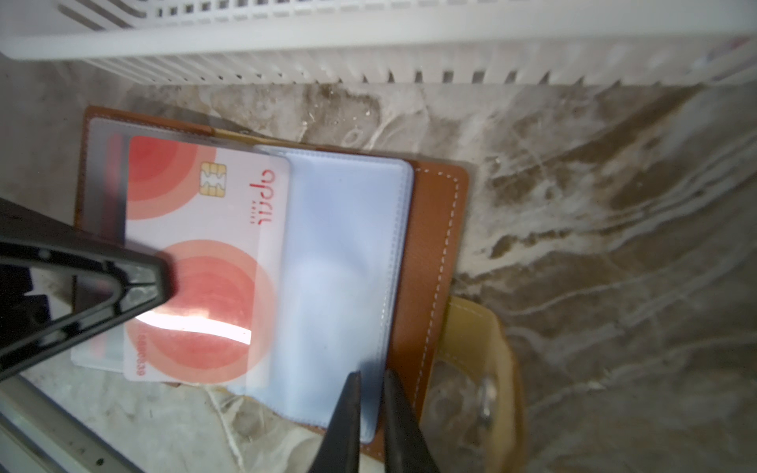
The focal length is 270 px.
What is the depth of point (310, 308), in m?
0.097
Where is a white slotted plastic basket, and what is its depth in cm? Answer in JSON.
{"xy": [159, 41], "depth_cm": 7.2}
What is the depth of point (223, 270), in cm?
9.8
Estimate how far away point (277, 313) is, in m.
0.100
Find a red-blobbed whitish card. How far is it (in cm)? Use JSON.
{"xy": [206, 198], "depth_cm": 9.5}
